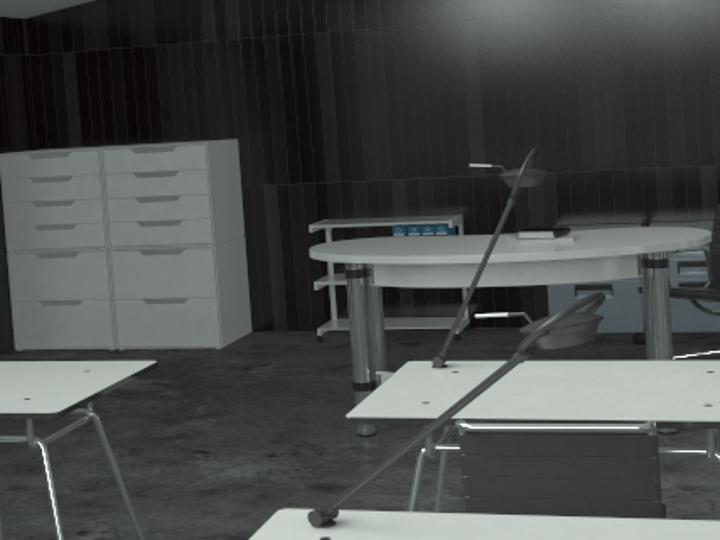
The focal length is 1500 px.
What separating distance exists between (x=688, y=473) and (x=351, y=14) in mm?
4108

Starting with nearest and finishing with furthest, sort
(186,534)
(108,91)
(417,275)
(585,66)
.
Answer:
1. (186,534)
2. (417,275)
3. (585,66)
4. (108,91)

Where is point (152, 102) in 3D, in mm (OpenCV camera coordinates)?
(-1252, -1014, 8942)

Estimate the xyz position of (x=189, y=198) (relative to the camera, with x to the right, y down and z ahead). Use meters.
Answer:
(-0.95, -0.40, 8.34)

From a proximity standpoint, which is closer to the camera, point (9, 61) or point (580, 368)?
point (580, 368)

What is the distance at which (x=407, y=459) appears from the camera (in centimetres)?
567

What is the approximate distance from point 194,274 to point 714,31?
123 inches

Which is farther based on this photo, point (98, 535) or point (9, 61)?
point (9, 61)

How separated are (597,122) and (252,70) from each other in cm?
201

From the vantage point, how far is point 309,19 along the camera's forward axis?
8.68 meters

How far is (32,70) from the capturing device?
9.09 m

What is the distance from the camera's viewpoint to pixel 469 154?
8570 mm

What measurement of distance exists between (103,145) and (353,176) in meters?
1.57

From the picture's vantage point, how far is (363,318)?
600cm

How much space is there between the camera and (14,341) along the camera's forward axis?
8791 millimetres

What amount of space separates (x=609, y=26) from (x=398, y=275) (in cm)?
303

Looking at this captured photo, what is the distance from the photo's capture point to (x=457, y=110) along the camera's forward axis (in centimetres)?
855

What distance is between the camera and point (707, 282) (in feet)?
24.3

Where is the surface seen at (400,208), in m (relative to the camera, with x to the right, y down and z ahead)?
(0.23, -0.36, 8.70)

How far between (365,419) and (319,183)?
5.57m

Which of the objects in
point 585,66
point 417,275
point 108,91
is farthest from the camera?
point 108,91

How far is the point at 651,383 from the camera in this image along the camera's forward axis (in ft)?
11.5

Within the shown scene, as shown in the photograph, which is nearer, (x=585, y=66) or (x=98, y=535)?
(x=98, y=535)
